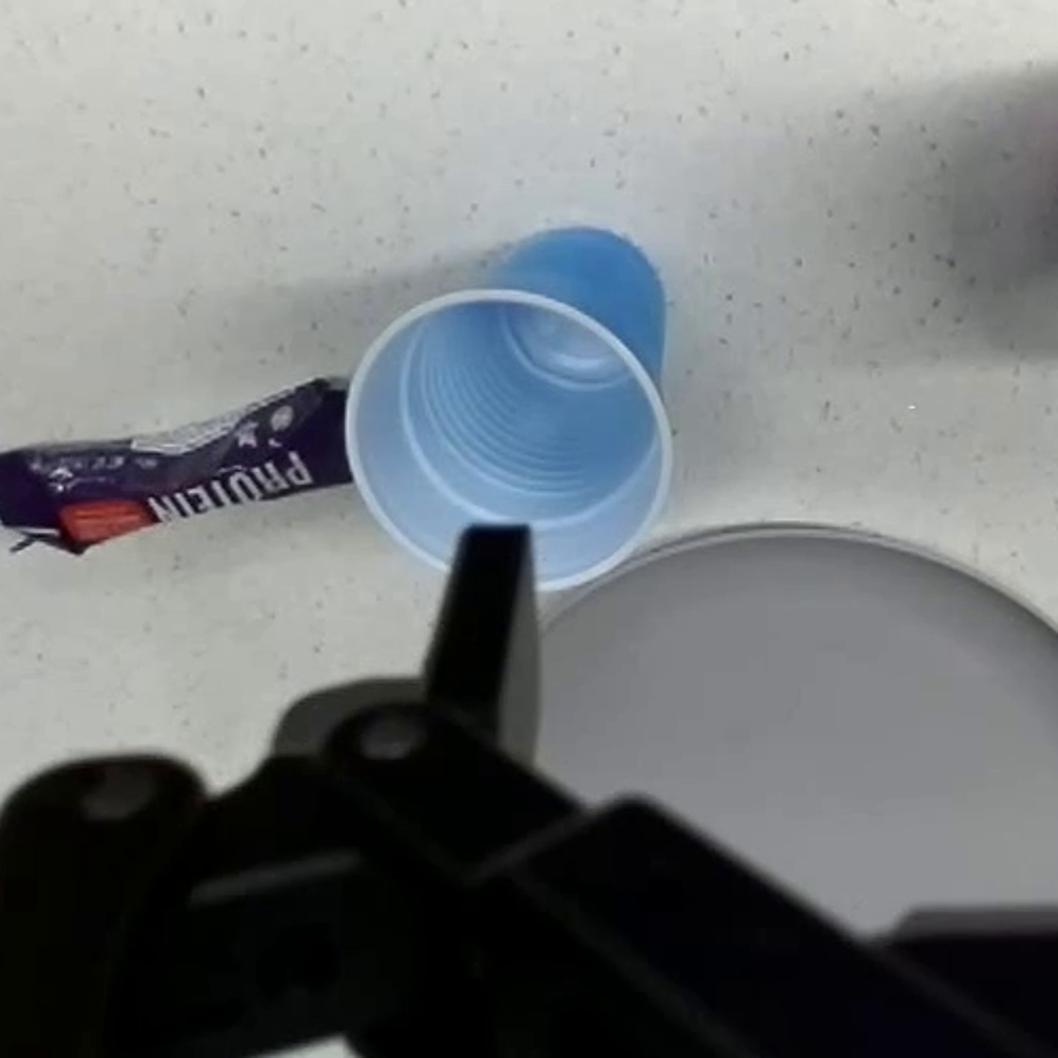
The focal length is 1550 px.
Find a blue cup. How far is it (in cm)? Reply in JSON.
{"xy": [502, 392], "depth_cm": 50.6}
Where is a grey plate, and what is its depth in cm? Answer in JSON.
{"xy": [811, 688], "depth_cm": 57.4}
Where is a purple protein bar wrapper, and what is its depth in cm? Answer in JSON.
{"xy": [79, 491], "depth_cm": 55.5}
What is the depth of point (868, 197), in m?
0.509
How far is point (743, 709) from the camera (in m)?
0.581
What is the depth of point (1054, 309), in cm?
51.4
